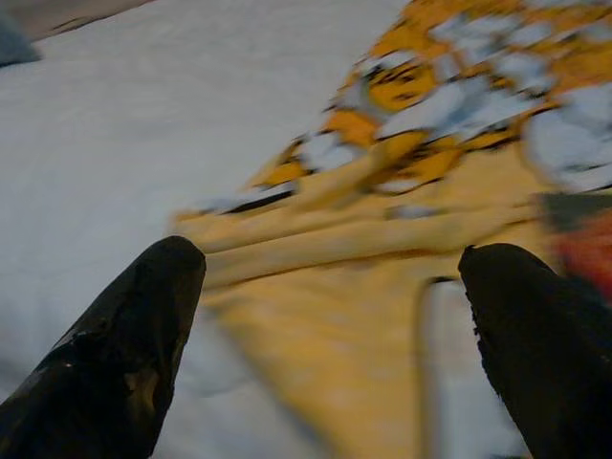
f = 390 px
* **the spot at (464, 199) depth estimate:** 29.1 centimeters
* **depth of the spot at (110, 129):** 51.7 centimeters
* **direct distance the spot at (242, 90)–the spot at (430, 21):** 34.1 centimeters
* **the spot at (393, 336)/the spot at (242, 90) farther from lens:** The spot at (242, 90)
